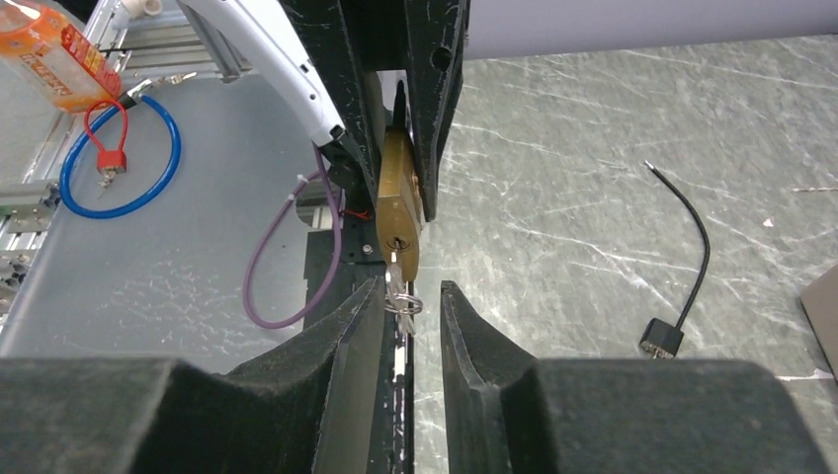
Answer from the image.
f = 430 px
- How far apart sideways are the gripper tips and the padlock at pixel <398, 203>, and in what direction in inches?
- Estimate: 0.2 inches left.
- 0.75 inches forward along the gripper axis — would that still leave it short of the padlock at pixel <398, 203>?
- Yes
